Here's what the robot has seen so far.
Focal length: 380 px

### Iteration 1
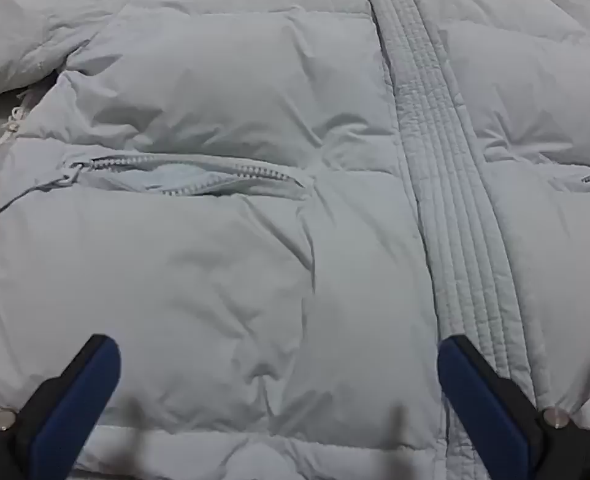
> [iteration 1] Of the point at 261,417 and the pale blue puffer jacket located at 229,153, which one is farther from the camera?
pale blue puffer jacket located at 229,153
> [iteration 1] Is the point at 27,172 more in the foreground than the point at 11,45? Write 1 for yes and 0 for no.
1

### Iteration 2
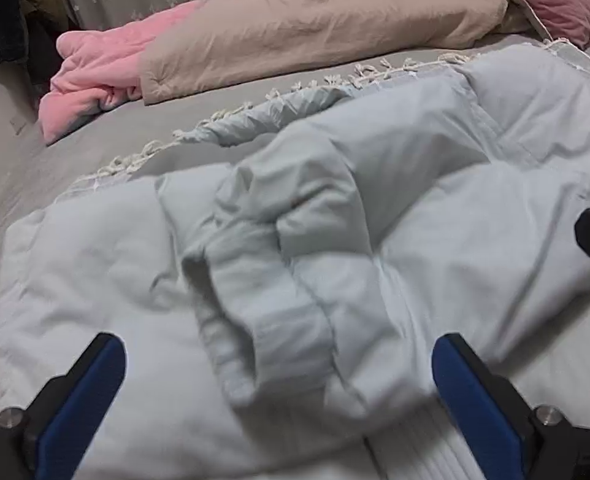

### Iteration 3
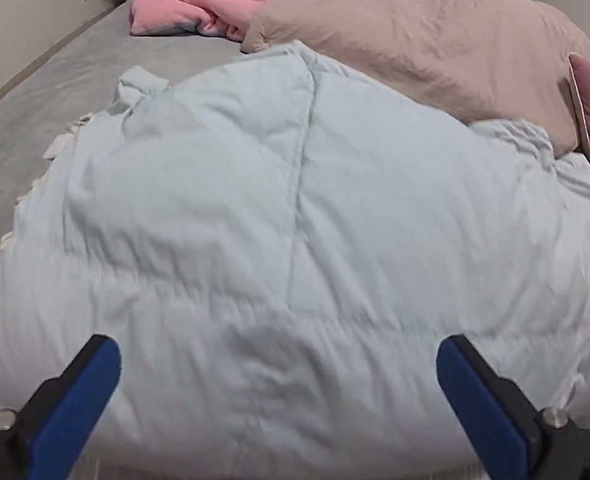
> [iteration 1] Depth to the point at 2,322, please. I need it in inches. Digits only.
5
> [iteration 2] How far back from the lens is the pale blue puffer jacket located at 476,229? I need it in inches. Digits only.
7
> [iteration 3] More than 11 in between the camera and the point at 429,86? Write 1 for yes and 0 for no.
1
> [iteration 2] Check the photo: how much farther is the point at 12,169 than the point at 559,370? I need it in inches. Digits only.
21
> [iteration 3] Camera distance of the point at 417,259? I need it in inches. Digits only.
8
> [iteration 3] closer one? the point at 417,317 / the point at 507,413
point at 507,413
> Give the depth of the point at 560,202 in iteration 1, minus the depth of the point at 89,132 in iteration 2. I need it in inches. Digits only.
-21
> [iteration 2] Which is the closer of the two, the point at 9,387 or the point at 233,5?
point at 9,387
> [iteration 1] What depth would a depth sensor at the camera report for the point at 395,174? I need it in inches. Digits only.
8
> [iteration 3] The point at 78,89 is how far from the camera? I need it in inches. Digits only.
20
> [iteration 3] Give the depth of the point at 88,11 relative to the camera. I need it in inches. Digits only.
59
